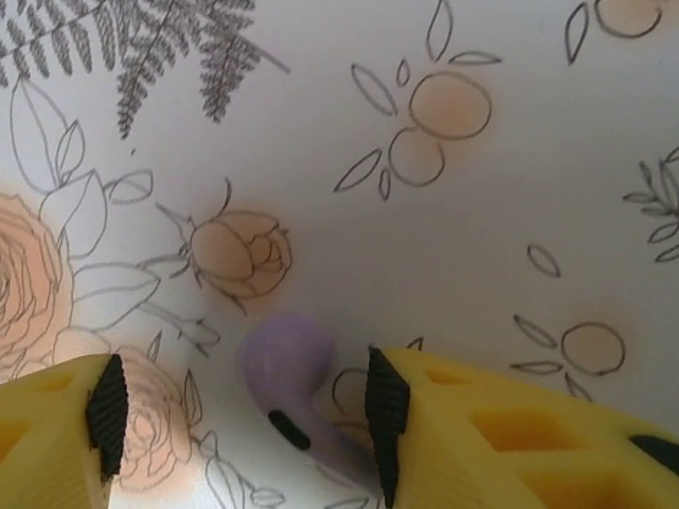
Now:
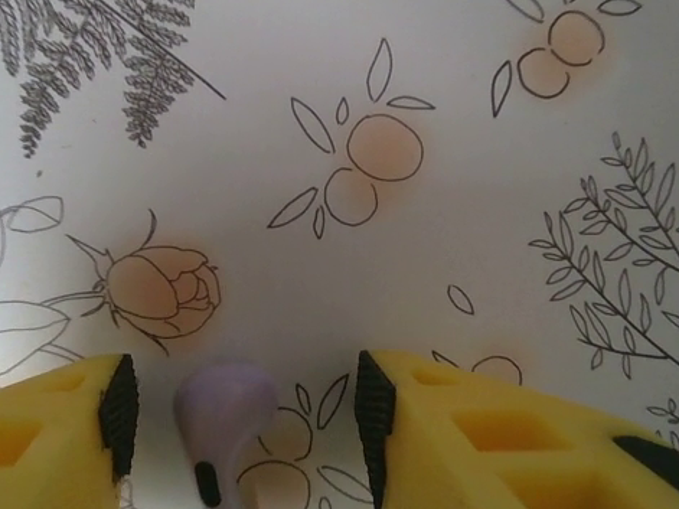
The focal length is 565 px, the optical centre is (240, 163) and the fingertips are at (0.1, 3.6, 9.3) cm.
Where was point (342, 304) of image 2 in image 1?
[412, 266]
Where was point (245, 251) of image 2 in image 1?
[314, 214]
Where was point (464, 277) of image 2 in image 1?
[547, 236]
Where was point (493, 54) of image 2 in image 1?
out of view
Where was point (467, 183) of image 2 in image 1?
[543, 136]
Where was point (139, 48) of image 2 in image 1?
[211, 34]
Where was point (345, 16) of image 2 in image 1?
out of view
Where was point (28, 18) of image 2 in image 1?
[121, 19]
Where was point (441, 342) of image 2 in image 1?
[524, 306]
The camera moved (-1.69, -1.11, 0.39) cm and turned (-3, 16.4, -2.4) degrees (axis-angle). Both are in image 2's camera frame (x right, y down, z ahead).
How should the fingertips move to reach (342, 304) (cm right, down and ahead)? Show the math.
In image 1: (412, 266)
Lens distortion: small
Corrected for the turn = (412, 266) rotated by (3, -16.4, 2.4) degrees = (241, 235)
Parallax in x = 241 - 342 = -101 px
Pixels from centre = 241 - 240 = 1 px
Depth = (focal length * move right - pixels from centre * move ahead) / parallax = (565 * (-1.69) - 1 * 0.39) / (-101) = (-954.85 - 0.39) / (-101) = -955.24 / (-101) = 9.5 cm
Right of the camera = (x - centre x) * depth / focal length = (342 - 240) * 9.5 / 565 = 1.7 cm
Down from the camera = (y - centre y) * depth / focal length = (304 - 163) * 9.5 / 565 = 2.4 cm
Offset = (right, down, depth) - fingertips = (1.7, 2.4, 9.5) - (0.1, 3.6, 9.3) = (1.6, -1.2, 0.2) cm
If I closed now, would that point be between the fingertips? maybe
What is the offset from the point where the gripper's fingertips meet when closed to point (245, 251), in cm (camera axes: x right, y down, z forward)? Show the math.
In image 1: (314, 214)
Lens distortion: small
Corrected for the turn = (314, 214) rotated by (3, -16.4, 2.4) degrees = (150, 184)
Parallax in x = 150 - 245 = -95 px
Pixels from centre = 150 - 240 = -90 px
Depth = (focal length * move right - pixels from centre * move ahead) / parallax = (565 * (-1.69) - (-90) * 0.39) / (-95) = (-954.85 - (-35.1)) / (-95) = -919.75 / (-95) = 9.7 cm
Right of the camera = (x - centre x) * depth / focal length = (245 - 240) * 9.7 / 565 = 0.1 cm
Down from the camera = (y - centre y) * depth / focal length = (251 - 163) * 9.7 / 565 = 1.5 cm
Offset = (right, down, depth) - fingertips = (0.1, 1.5, 9.7) - (0.1, 3.6, 9.3) = (0.0, -2.1, 0.4) cm
If I closed now, would that point be between the fingertips? maybe
